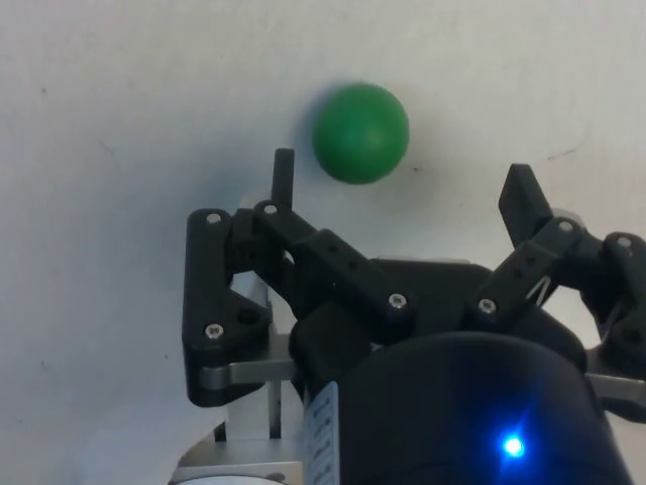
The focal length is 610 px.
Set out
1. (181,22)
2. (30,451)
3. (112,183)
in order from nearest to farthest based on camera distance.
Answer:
(181,22)
(112,183)
(30,451)

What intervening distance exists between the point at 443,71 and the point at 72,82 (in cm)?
16.4

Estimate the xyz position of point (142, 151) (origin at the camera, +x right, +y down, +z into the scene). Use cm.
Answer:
(-8.7, -4.9, 29.3)

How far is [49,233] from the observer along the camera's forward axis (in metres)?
0.320

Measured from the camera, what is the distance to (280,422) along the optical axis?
0.446 metres

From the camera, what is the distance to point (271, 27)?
10.25 inches

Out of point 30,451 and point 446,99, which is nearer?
point 446,99

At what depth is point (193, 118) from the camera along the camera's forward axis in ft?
0.933

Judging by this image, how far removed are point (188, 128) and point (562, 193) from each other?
195 mm

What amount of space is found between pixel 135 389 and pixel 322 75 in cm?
24.5

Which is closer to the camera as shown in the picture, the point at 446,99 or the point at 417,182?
the point at 446,99

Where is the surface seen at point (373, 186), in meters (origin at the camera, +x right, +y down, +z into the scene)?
(0.025, -0.035, 0.315)

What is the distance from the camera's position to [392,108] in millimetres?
256

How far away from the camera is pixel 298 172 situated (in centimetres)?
30.7

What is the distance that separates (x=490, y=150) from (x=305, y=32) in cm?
10.9

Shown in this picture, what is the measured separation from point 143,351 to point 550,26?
28.6 cm

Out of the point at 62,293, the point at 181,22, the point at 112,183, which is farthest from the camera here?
the point at 62,293

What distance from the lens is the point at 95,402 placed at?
0.409 metres

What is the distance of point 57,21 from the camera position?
253 millimetres

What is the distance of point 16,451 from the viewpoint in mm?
437

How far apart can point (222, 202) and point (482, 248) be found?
147 millimetres

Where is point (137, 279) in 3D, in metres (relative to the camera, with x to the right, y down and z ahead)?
(-0.104, 0.014, 0.344)

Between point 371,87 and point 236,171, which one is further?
point 236,171
